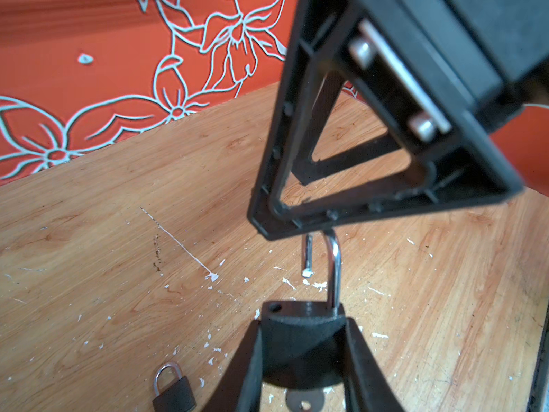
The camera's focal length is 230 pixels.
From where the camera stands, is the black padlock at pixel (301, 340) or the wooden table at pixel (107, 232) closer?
The black padlock
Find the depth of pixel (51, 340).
29.3 centimetres
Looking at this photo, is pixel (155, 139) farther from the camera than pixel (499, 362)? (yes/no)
Yes
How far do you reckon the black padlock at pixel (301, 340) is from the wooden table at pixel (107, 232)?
38.9 centimetres
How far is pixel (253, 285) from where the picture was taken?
31.9 centimetres
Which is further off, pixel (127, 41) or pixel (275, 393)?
Pixel (127, 41)
